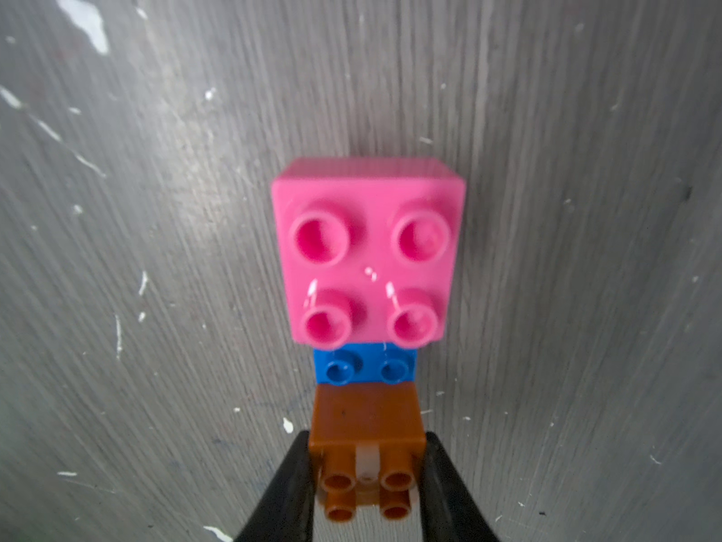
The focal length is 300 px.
> How far do the arm's fingertips sit from the pink brick?
About 6.2 cm.
